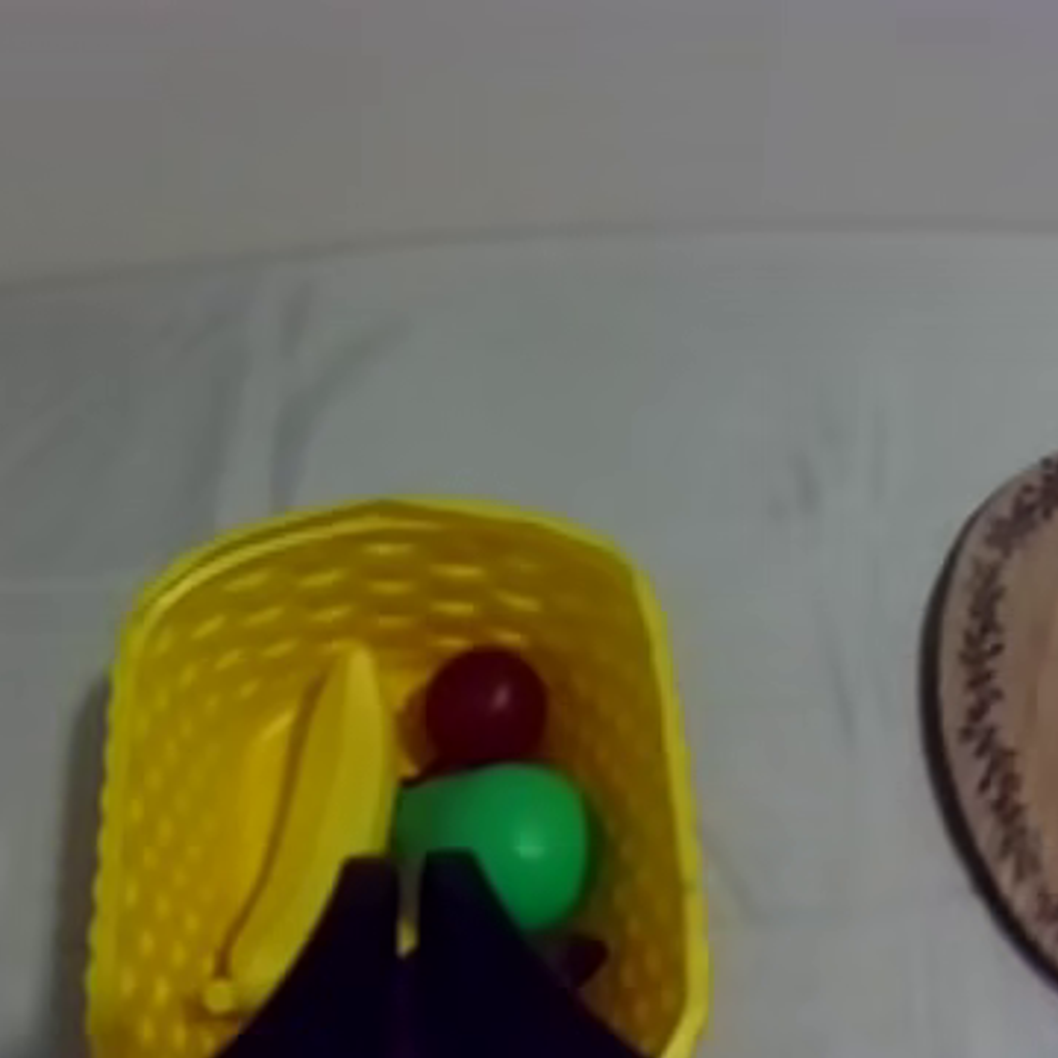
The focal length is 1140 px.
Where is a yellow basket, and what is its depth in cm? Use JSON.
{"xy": [424, 577], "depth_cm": 43.0}
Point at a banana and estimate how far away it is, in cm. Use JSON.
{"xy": [342, 783], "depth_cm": 44.0}
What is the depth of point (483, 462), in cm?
54.6
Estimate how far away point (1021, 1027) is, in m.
0.374
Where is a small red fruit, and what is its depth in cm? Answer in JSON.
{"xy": [486, 692], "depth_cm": 43.9}
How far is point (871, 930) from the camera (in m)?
0.407
